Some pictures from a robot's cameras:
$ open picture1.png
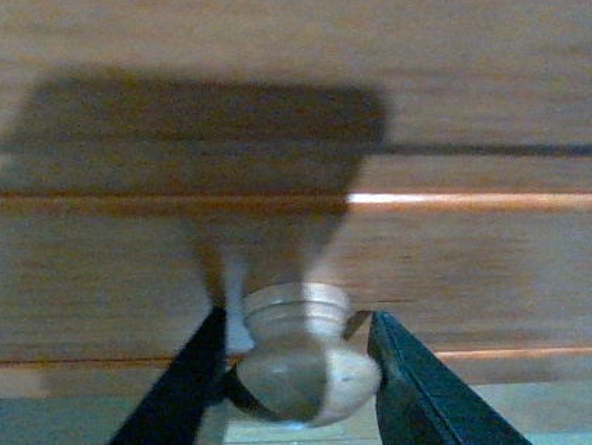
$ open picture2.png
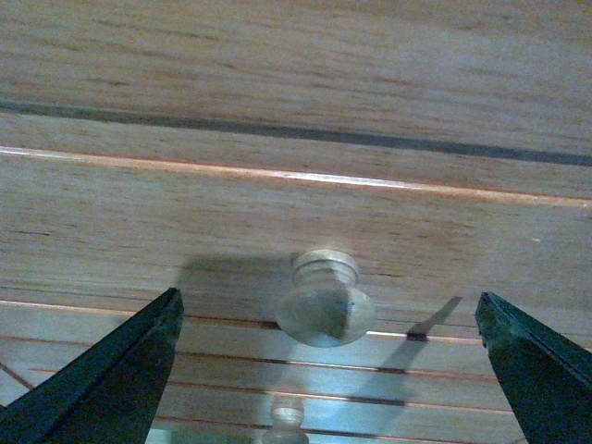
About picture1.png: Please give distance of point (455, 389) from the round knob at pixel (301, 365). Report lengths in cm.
approx. 2.1 cm
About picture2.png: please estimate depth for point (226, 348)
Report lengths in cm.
approx. 14.8 cm
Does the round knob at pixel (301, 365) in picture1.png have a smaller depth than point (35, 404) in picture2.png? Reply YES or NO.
NO
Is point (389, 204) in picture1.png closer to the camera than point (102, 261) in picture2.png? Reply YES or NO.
YES
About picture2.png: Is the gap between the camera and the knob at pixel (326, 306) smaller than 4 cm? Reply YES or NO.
NO
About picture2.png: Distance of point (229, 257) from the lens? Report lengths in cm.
approx. 10.0 cm
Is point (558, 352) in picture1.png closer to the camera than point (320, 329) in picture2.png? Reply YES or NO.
NO
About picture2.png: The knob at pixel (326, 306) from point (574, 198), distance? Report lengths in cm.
approx. 6.0 cm
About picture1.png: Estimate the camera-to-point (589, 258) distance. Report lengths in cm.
approx. 8.9 cm
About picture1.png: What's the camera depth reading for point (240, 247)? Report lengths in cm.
approx. 7.9 cm
